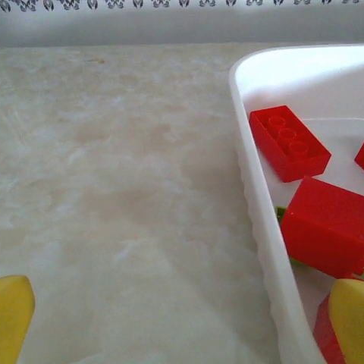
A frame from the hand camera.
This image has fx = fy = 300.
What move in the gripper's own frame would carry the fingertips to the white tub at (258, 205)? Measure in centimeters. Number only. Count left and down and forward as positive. [-3.4, -0.7, +4.4]
